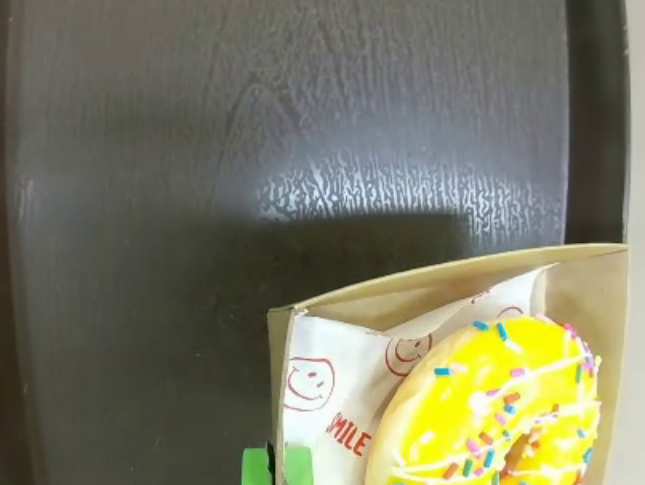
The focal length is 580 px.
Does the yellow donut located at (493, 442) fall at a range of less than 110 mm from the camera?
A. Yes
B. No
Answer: B
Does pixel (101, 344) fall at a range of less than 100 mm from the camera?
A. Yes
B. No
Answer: B
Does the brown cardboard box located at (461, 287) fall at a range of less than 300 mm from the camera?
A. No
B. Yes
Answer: B
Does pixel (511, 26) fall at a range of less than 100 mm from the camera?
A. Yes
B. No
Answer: B
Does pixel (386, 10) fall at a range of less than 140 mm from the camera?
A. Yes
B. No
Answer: B
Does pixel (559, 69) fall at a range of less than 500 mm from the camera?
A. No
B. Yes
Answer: B
